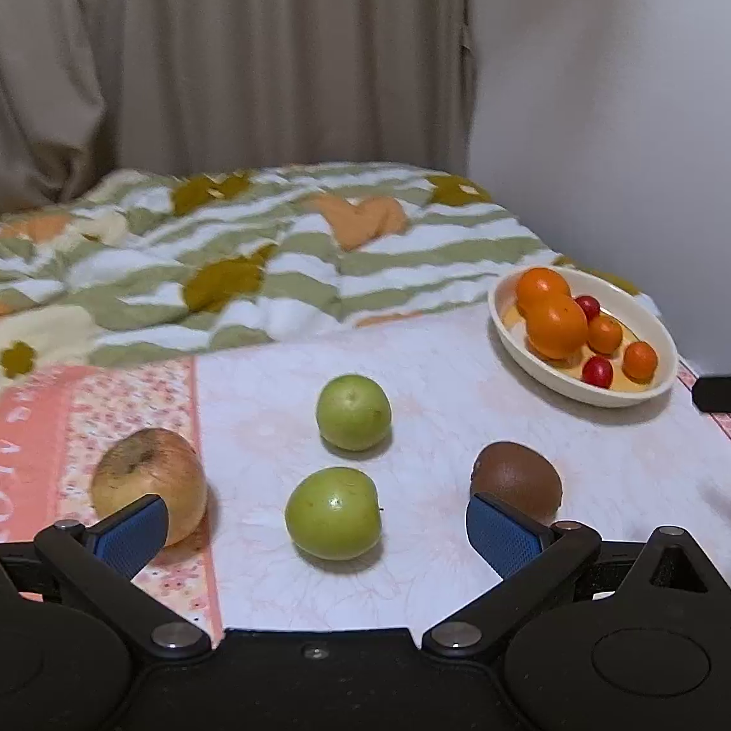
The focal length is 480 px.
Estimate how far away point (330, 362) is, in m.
0.394
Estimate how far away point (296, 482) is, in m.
0.311
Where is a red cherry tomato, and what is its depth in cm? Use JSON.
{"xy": [598, 370], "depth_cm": 34.3}
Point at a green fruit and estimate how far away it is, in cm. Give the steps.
Pixel: (334, 517)
Opposite edges: (285, 522), (378, 507)
Size in the image = √((378 - 285)² + (522 - 507)²) = 94 px
Actual size ≈ 5.1 cm
Distance from the camera = focal length × actual size / size in the image = 480 × 5.1 / 94 = 26.0 cm
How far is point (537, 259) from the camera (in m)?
0.849
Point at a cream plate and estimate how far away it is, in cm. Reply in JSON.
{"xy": [616, 302], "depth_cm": 43.1}
